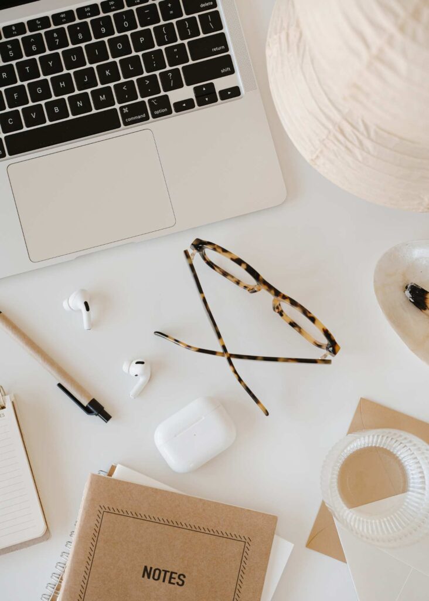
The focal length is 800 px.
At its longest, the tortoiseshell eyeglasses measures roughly 5 in.
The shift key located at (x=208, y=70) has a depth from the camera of 24 in.
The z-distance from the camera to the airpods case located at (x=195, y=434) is 24 in.
